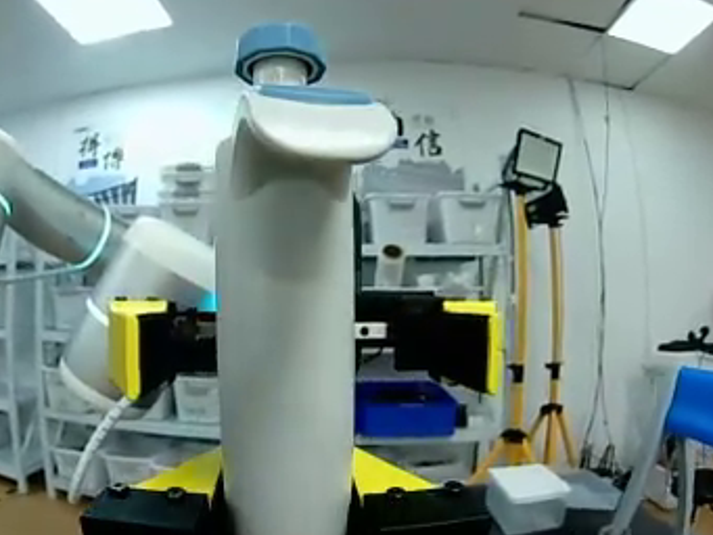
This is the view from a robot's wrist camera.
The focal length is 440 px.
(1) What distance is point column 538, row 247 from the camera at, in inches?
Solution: It's about 96.4 in away.
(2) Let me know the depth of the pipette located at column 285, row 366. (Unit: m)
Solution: Roughly 0.068 m.
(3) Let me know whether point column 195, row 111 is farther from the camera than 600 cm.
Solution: No
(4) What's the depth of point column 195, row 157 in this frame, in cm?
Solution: I'd say 250.7 cm.
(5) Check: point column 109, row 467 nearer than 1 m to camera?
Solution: No
